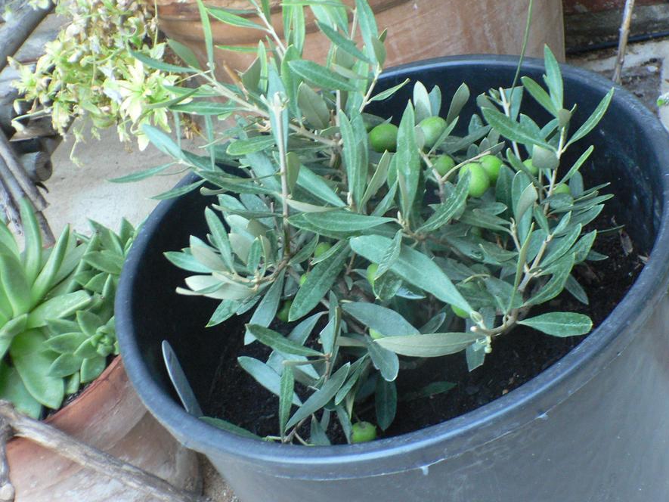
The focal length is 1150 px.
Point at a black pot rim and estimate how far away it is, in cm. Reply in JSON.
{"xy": [468, 422], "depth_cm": 50.7}
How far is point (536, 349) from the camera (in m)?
0.64
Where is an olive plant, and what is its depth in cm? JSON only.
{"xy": [375, 211], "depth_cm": 55.9}
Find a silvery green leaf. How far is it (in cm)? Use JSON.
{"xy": [411, 268], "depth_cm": 53.4}
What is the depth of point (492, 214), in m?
0.59
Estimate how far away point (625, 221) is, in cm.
67.6
